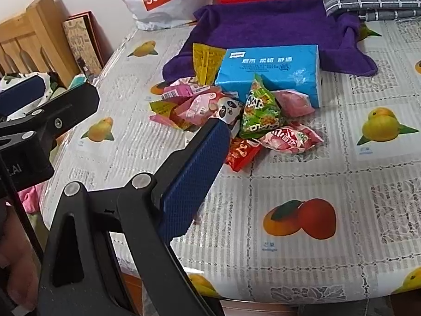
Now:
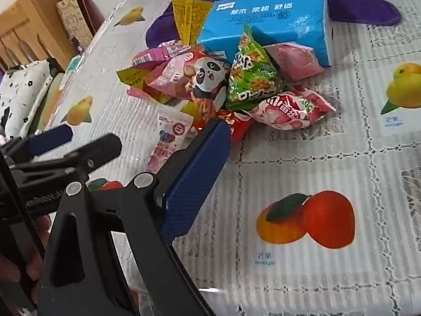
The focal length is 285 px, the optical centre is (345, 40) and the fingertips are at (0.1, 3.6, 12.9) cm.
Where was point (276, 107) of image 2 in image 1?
[279, 137]
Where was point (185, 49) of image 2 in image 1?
[206, 88]
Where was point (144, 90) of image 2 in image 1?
[170, 118]
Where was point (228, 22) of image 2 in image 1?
[240, 69]
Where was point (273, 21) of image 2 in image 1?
[277, 71]
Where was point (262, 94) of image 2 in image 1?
[268, 127]
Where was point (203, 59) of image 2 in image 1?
[224, 99]
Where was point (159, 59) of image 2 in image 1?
[185, 95]
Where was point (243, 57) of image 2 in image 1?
[255, 99]
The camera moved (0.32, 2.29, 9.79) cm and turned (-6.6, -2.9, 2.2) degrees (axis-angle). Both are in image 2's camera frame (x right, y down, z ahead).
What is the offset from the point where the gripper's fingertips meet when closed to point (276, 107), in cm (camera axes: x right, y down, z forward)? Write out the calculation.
Same point in image 1: (279, 137)
Lens distortion: too large to triangulate
Depth by eye ~ 26.5 cm
Right of the camera ~ -6.7 cm
Down from the camera ~ 6.5 cm
Offset = (right, down, depth) - fingertips = (-6.7, 6.5, 26.5) - (0.1, 3.6, 12.9) = (-6.8, 2.9, 13.6) cm
Between the fingers? no
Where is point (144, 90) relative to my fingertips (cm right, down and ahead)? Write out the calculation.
Same point in image 1: (170, 118)
Lens distortion: too large to triangulate
Depth by eye ~ 26.3 cm
Right of the camera ~ -23.1 cm
Down from the camera ~ 5.7 cm
Offset = (right, down, depth) - fingertips = (-23.1, 5.7, 26.3) - (0.1, 3.6, 12.9) = (-23.2, 2.1, 13.4) cm
Between the fingers? no
